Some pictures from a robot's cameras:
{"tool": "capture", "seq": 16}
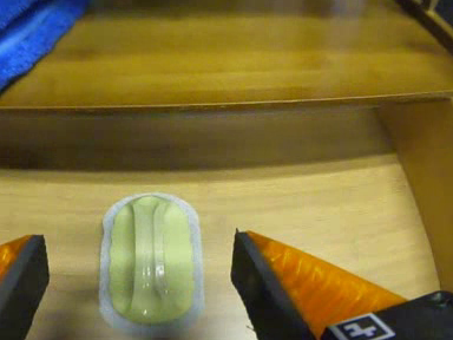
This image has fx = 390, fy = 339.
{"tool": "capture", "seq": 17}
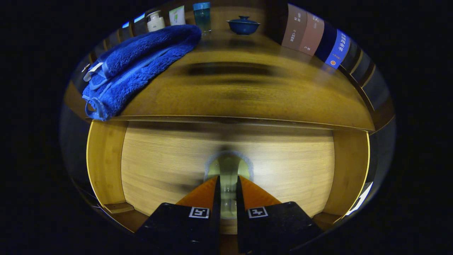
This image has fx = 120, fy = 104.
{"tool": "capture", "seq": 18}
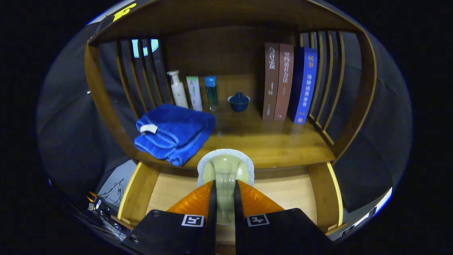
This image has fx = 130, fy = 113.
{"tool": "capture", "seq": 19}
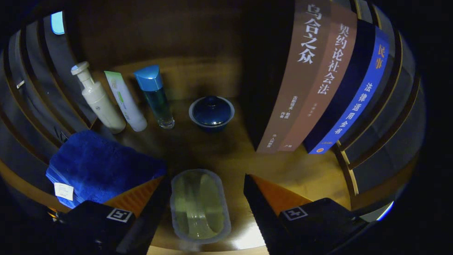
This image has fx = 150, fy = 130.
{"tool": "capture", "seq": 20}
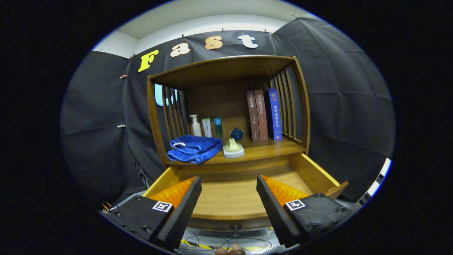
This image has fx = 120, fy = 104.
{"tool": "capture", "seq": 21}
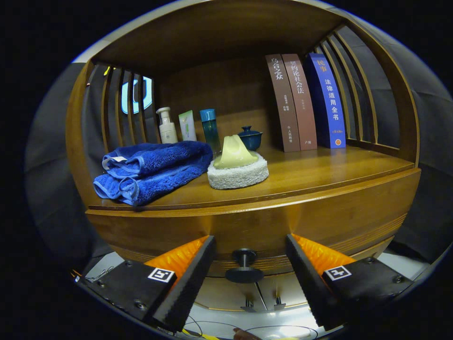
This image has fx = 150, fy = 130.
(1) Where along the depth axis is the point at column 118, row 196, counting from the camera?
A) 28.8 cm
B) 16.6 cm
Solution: B
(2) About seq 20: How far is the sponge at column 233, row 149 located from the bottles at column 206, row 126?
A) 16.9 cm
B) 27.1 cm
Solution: B
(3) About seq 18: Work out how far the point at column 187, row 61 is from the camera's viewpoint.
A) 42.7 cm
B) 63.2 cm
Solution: A
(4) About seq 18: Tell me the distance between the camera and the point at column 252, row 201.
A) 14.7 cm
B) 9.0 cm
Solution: B
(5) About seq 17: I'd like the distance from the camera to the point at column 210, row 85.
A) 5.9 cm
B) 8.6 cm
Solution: B
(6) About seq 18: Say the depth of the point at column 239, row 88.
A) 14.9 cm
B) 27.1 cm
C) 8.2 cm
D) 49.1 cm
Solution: D
